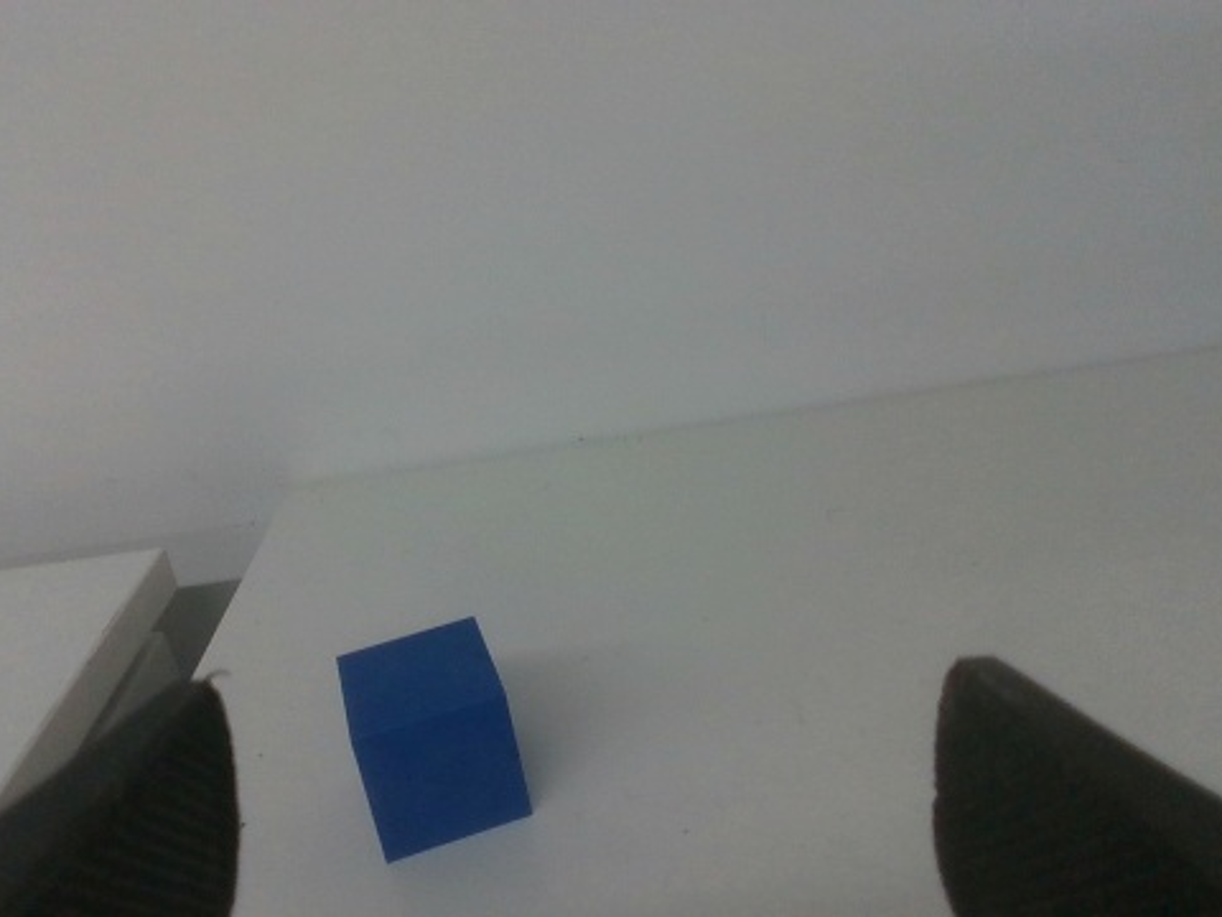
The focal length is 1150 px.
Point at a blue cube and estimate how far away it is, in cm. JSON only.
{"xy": [431, 737], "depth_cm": 35.9}
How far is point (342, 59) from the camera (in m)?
0.56
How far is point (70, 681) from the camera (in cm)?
51.6
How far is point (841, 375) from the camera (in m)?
0.63
